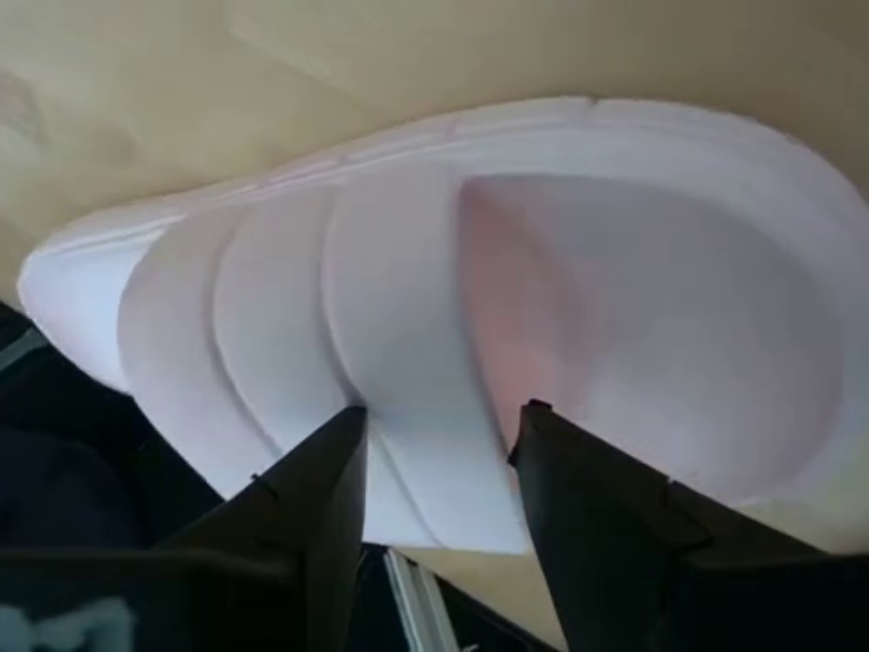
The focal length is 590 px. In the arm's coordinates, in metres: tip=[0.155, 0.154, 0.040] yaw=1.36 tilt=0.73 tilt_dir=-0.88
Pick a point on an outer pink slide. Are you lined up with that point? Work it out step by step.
Outer pink slide: pixel (600, 256)
Where the gripper would land if lowered vertically: (447, 415)
Error right in the picture ~ 0.013 m
Error up in the picture ~ 0.023 m
Picture right, in the arm's axes = (cos(yaw), sin(yaw)) = (cos(1.36), sin(1.36)) = (0.209, 0.978)
Picture up, in the arm's axes = (-sin(yaw), cos(yaw)) = (-0.978, 0.209)
Move = error right * picture right + error up * picture up = 0.013 * (0.209, 0.978) + 0.023 * (-0.978, 0.209) = (-0.020, 0.018) m
Goal = tip + move = (0.155, 0.154) + (-0.020, 0.018) = (0.135, 0.172) m
Distance to move = sqrt((-0.020)**2 + 0.018**2) = 0.027 m
Lined up (within 0.02 m)? 0.027 >= 0.02, so no
